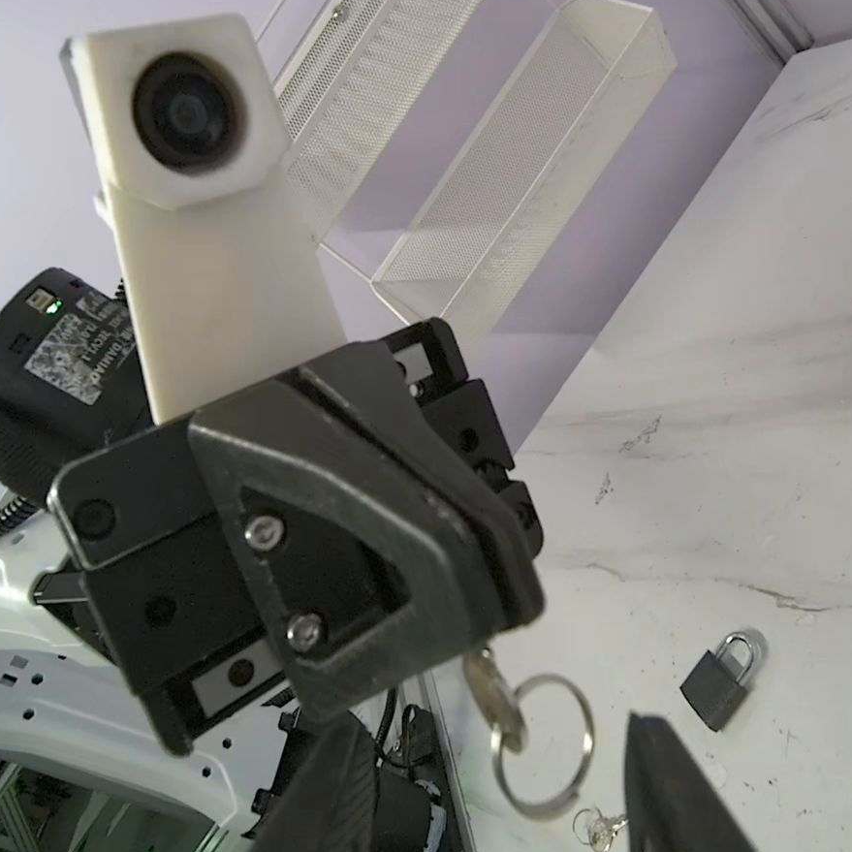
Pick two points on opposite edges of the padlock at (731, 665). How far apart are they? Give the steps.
Actual size ≈ 5.5 cm
Endpoints: (697, 713), (756, 632)
Size in the image = √((756 − 697)² + (713 − 632)²) = 100 px
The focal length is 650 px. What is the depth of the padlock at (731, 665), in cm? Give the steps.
Distance from the camera = focal length × actual size ÷ size in the image = 650 × 5.5 ÷ 100 = 35.8 cm
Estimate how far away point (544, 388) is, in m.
0.776
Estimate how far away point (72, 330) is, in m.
0.199
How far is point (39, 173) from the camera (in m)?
0.577
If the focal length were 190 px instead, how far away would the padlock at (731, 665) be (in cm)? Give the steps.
Distance from the camera = focal length × actual size ÷ size in the image = 190 × 5.5 ÷ 100 = 10.4 cm
